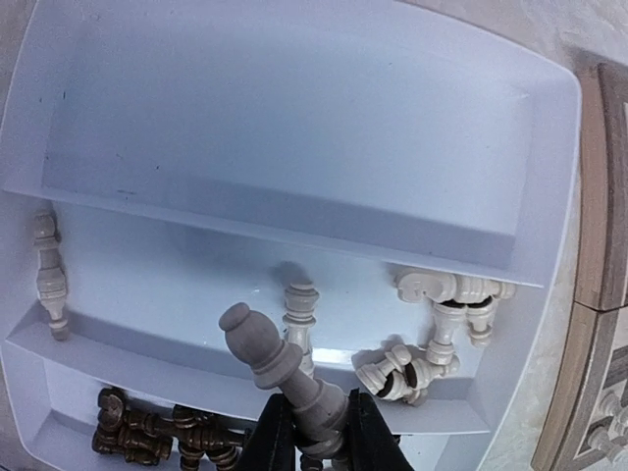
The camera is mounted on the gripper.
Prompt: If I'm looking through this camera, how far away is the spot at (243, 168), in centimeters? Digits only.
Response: 15.2

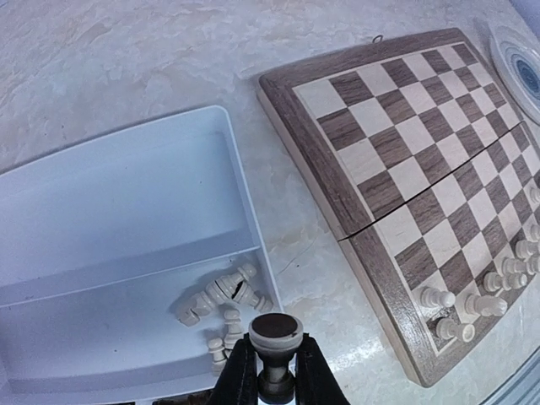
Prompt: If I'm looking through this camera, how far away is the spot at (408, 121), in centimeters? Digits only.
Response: 23.2

